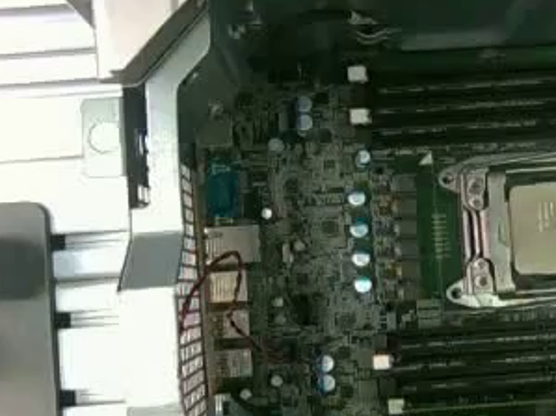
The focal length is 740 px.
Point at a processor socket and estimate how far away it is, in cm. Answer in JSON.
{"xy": [549, 236], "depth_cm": 35.2}
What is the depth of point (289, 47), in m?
0.341
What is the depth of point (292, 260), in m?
0.356
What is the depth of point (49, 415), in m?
0.364
